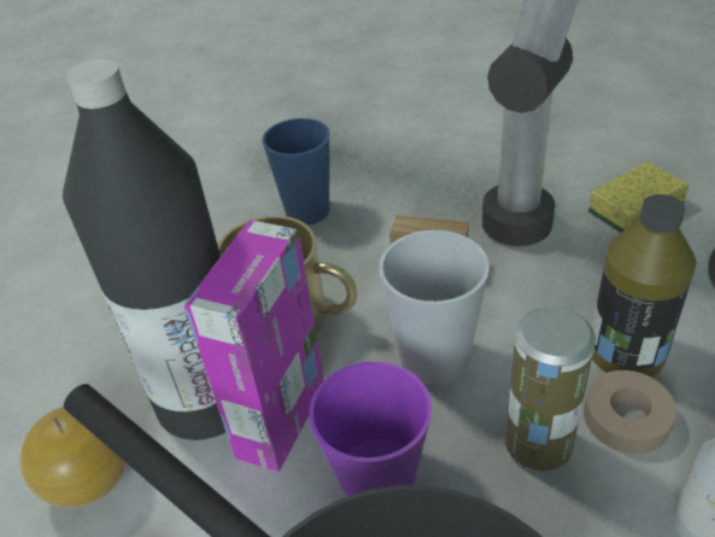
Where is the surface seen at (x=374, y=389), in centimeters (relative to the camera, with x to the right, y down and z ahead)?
(1.3, 9.3, 57.5)

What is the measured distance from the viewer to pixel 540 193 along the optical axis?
75.3 cm

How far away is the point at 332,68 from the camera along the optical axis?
1081 millimetres

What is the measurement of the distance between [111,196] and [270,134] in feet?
1.133

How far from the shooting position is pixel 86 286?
77.3 cm

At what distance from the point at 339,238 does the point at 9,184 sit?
431 mm

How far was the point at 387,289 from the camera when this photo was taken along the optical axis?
1.895ft

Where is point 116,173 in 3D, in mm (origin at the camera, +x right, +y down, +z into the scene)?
(-146, -58, 457)

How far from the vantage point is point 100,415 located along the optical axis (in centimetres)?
47.1

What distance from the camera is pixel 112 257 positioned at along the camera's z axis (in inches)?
19.14

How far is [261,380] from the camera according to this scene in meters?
0.524

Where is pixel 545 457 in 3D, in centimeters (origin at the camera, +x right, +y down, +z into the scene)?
(14.1, 14.2, 55.7)

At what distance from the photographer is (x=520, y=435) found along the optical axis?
0.552 metres

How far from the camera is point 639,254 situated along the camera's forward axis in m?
0.557

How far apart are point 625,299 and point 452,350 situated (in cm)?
14.1

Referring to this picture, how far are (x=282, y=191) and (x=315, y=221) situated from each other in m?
0.052
